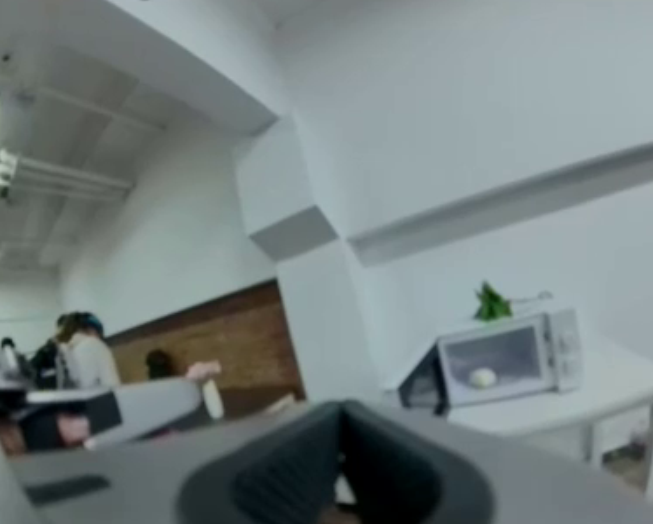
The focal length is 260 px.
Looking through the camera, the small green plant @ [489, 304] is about 73.2cm away.
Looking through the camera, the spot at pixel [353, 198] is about 117.5cm away.
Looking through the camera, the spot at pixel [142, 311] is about 212.1cm away.
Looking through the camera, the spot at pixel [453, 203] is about 102.4cm away.
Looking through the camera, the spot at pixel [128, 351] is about 254.1cm away.
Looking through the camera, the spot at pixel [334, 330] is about 117.7cm away.
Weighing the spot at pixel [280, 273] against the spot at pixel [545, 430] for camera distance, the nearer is the spot at pixel [545, 430].
